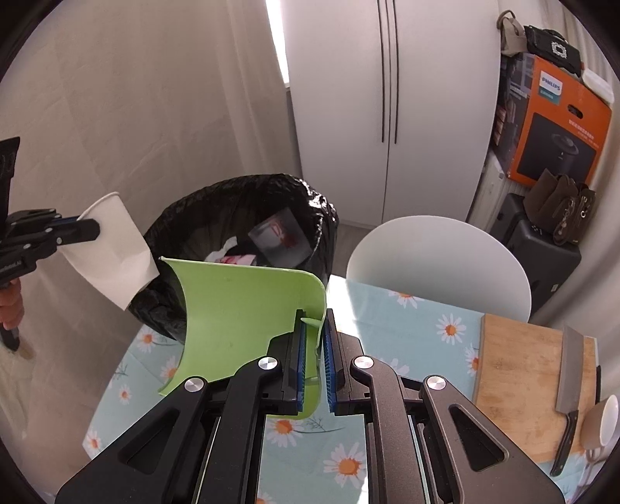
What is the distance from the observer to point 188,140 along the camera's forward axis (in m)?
0.603

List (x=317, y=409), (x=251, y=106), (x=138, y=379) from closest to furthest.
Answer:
(x=317, y=409)
(x=138, y=379)
(x=251, y=106)

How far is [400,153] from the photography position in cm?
103.6

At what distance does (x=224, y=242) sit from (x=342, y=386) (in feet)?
1.158

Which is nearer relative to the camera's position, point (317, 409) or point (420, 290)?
point (317, 409)

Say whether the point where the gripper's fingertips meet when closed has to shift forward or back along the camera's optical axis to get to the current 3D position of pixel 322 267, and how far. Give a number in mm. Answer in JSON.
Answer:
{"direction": "forward", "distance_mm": 100}

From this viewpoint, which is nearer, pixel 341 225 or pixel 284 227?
pixel 284 227

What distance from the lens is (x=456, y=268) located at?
0.377 metres

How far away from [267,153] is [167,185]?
54.9 centimetres

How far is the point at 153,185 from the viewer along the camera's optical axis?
1.765 feet

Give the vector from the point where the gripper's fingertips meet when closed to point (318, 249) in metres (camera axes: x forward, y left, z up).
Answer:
(0.092, -0.008, 0.045)

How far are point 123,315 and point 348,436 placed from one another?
2.113 feet

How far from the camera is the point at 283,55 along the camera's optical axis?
85.2cm

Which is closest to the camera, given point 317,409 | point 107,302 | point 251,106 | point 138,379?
point 317,409

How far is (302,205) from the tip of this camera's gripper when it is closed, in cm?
19.9

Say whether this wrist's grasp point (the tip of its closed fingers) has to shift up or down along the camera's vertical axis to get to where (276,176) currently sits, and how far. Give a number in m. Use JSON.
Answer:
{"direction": "up", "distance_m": 0.146}

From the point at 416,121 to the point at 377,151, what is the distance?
0.865ft

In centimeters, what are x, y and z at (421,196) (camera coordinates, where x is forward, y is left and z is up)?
(115.7, -60.6, 33.1)

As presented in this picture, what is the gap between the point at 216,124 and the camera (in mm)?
677

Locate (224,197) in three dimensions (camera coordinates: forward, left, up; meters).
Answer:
(0.341, 0.129, 0.093)

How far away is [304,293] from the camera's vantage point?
4.72 inches

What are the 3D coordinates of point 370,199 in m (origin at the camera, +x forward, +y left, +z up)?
(1.327, -0.358, 0.336)

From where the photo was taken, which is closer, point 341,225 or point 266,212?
point 266,212

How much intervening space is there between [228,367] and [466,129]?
119.3cm

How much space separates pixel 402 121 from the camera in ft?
2.980

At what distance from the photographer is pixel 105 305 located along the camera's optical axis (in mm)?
456

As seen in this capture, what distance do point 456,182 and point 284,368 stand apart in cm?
126.3
